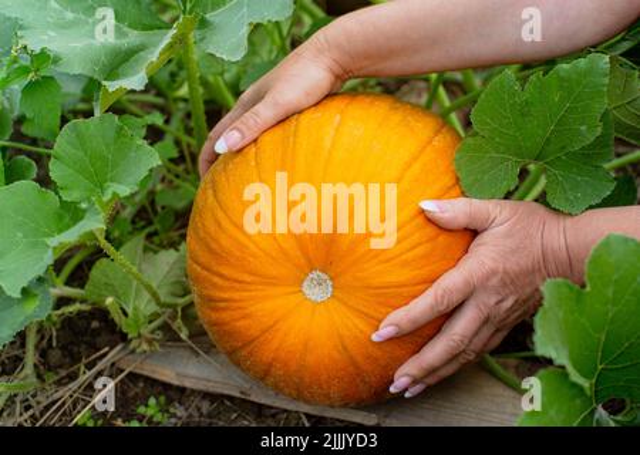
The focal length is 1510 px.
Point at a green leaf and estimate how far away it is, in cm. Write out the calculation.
Position in the image: (542, 135)
Edge pixels: (458, 174), (606, 105)
Size in pixels = √((606 − 458)² + (174 − 105)²) = 163 px
True size ≈ 12.6 cm
Depth = focal length × true size / size in pixels = 1510 × 12.6 / 163 = 116.7 cm
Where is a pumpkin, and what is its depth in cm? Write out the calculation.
Position in the image: (324, 270)
Edge pixels: (265, 381), (390, 97)
Size in pixels = √((390 − 265)² + (381 − 97)²) = 310 px
True size ≈ 24.8 cm
Depth = focal length × true size / size in pixels = 1510 × 24.8 / 310 = 120.8 cm
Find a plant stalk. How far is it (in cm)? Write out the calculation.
Position in the image: (195, 91)
Edge pixels: (189, 31), (201, 147)
Size in pixels = √((201 − 189)² + (147 − 31)²) = 117 px
True size ≈ 10.4 cm
Depth = focal length × true size / size in pixels = 1510 × 10.4 / 117 = 134.2 cm
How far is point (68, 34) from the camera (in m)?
1.227
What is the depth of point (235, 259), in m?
1.204
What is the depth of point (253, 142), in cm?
122.9
